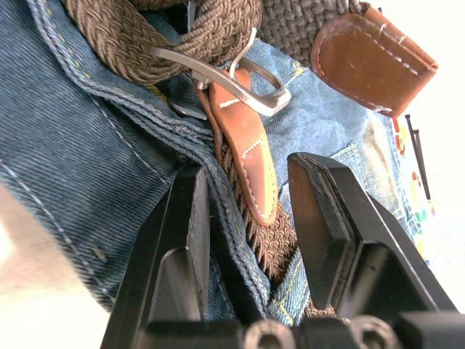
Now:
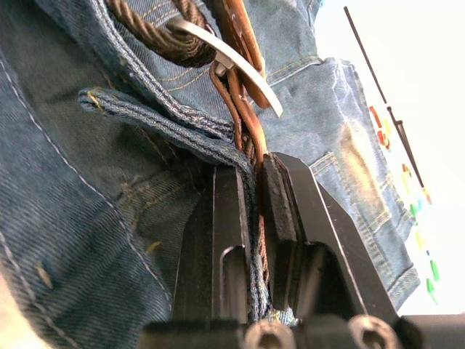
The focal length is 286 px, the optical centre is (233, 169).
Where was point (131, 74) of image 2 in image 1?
moved
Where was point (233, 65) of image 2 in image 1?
moved
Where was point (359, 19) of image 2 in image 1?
hidden
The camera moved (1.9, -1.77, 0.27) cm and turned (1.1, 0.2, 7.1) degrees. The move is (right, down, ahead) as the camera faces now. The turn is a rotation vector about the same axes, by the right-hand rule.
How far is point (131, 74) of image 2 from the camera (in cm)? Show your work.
Match in image 1: it moved, so can't triangulate
Estimated depth: about 8.8 cm
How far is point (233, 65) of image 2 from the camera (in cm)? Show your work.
Match in image 1: it moved, so can't triangulate
Estimated depth: about 8.0 cm
